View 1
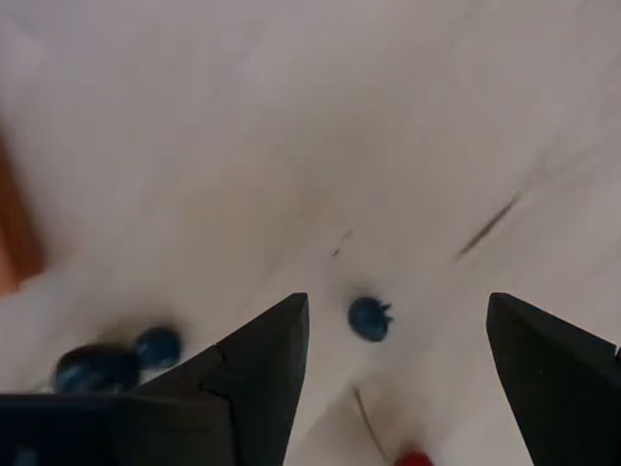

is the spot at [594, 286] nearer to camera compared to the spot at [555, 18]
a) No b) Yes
a
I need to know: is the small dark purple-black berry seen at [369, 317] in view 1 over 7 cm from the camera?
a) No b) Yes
b
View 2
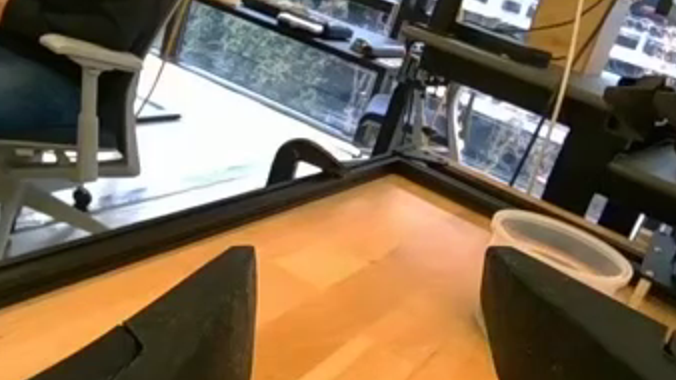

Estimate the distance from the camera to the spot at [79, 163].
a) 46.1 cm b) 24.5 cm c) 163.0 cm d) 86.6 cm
c
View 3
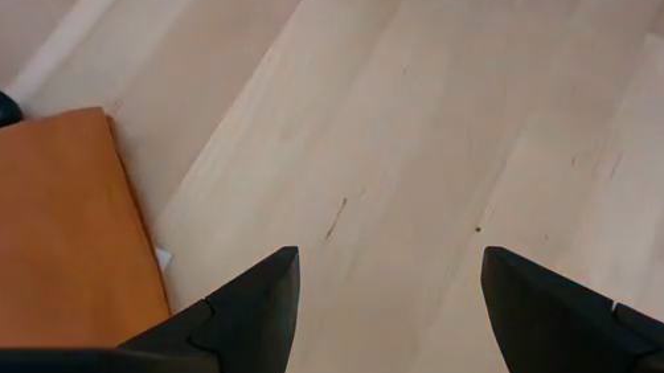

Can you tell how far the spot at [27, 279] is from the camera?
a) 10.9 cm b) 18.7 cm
b
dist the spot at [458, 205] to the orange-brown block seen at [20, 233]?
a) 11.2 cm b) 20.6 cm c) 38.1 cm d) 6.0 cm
b
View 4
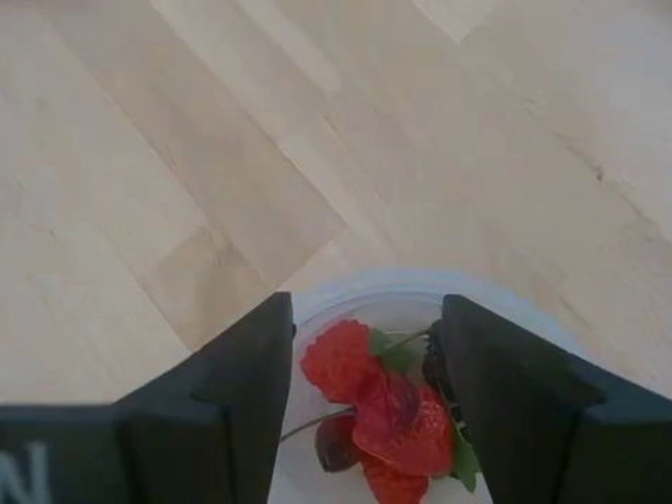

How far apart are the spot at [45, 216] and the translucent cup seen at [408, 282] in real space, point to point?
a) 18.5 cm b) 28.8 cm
a
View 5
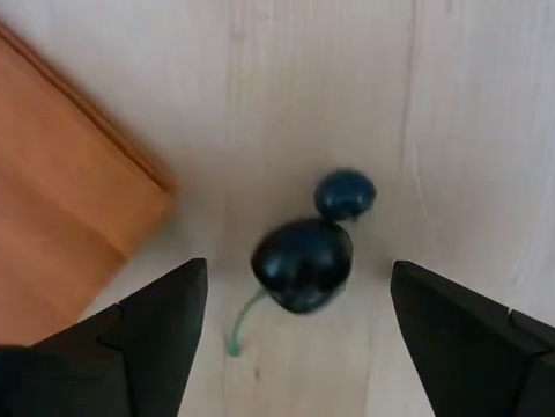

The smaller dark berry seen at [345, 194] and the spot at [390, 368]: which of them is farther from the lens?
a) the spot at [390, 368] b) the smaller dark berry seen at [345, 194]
a
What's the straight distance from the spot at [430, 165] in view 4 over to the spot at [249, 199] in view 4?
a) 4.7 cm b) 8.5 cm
b
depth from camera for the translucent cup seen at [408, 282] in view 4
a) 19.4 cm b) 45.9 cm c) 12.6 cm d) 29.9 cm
a
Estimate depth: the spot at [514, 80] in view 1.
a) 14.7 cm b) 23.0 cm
a
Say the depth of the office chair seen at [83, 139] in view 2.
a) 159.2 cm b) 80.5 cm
a
